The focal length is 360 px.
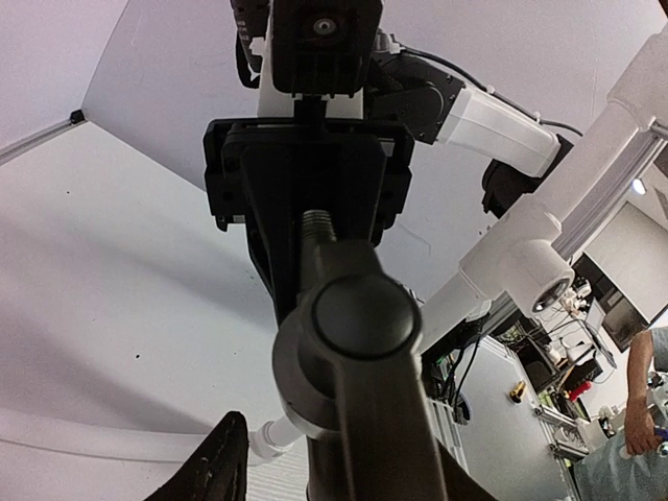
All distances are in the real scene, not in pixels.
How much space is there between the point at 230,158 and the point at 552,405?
175.14 inches

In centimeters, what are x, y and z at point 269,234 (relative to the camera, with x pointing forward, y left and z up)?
(12.9, 2.0, 0.4)

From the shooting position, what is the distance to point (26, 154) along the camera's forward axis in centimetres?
38.0

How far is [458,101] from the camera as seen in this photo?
0.843 feet

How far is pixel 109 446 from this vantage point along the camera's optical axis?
22.5cm

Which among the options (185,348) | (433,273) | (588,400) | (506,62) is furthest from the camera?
(588,400)

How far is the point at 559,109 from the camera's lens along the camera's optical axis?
561 mm

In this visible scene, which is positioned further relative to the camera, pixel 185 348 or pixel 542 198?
pixel 185 348

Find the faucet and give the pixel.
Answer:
(360, 314)

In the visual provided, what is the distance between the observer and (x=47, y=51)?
350mm

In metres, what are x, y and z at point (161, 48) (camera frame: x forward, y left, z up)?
(0.510, 0.286, 0.342)

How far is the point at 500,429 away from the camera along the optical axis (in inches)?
23.67

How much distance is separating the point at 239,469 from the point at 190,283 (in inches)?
15.17

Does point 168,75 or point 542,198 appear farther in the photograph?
point 168,75

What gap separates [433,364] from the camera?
0.603m

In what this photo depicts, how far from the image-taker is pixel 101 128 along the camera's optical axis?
0.573 metres

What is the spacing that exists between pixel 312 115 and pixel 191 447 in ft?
0.970

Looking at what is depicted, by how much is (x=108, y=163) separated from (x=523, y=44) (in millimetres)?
747
